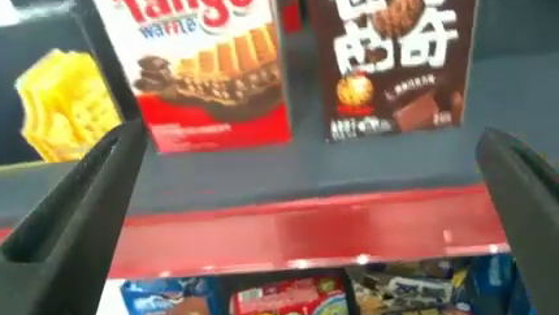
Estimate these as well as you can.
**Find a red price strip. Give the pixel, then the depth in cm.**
(290,229), 26 cm

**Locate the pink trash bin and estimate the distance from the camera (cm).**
not found

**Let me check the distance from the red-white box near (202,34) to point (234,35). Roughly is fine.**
2 cm

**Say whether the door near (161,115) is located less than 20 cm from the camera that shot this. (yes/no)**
not in frame

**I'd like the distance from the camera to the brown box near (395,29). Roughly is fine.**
25 cm

